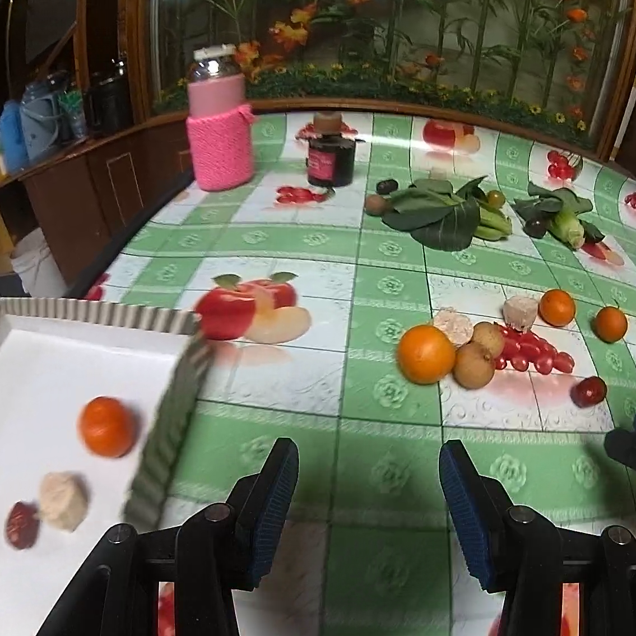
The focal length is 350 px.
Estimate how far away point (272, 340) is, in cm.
21.9
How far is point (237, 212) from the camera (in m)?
0.323
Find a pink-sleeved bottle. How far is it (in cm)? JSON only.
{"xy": [220, 117], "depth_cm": 28.2}
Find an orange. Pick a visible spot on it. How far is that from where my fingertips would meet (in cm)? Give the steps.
Where the fingertips would meet: at (367, 456), depth: about 13.1 cm
Orange: at (426, 355), depth: about 19.0 cm
Forward = object depth - fingertip depth = 19.0 - 13.1 = 5.9 cm
Right of the fingertips: about 3.3 cm
Down from the fingertips: about -4.1 cm
Total distance = sqrt(forward^2 + right^2 + down^2) = sqrt(5.9^2 + 3.3^2 + (-4.1)^2) = 7.9 cm
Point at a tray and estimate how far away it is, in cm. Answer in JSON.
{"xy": [70, 352], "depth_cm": 18.0}
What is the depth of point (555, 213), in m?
0.346
